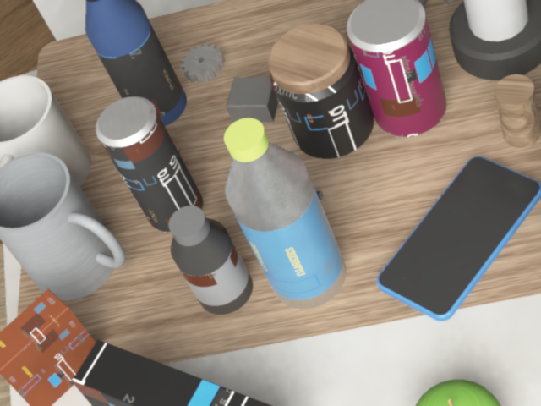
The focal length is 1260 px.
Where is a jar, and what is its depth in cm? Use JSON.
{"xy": [320, 90], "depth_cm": 105.2}
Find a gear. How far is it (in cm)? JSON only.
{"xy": [203, 63], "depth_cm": 122.1}
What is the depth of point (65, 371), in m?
1.041
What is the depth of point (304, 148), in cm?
112.0
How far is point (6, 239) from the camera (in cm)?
104.3
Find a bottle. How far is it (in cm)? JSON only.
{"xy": [209, 261], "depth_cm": 100.0}
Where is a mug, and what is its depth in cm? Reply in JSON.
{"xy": [61, 235], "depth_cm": 104.5}
